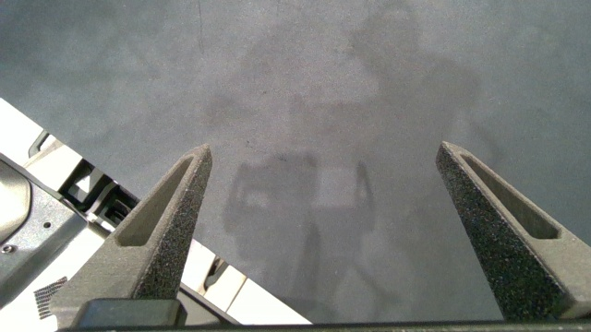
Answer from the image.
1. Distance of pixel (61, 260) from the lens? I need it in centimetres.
28.7
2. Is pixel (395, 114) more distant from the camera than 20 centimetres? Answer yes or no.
Yes.
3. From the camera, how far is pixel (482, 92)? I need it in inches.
10.2
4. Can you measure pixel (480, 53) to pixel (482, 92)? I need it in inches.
1.3
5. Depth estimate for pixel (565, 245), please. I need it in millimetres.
74
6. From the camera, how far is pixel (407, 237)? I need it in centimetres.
26.5
